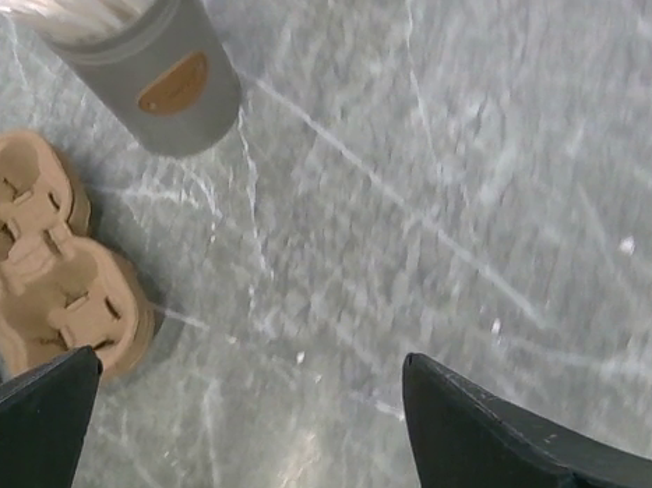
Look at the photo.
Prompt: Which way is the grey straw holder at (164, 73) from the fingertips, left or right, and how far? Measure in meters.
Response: 0.068 meters to the left

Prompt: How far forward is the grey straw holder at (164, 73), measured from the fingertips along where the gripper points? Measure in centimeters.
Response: 26.7 centimeters

